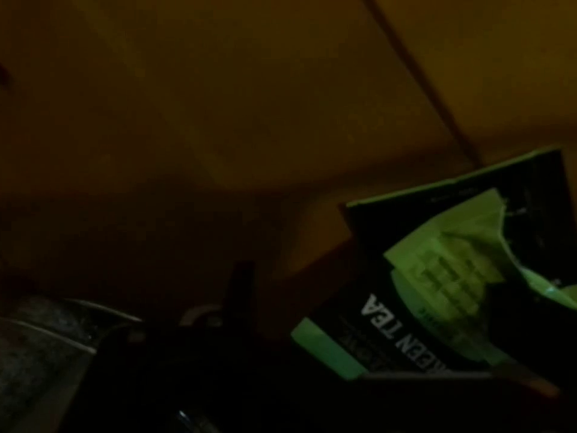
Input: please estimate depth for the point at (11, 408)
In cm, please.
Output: Around 15.4 cm
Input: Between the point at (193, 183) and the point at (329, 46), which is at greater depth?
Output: The point at (193, 183)
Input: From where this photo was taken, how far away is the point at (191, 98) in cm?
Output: Around 16.0 cm
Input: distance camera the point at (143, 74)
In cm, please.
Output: Around 16.1 cm
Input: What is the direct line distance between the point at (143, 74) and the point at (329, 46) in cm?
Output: Around 6.9 cm
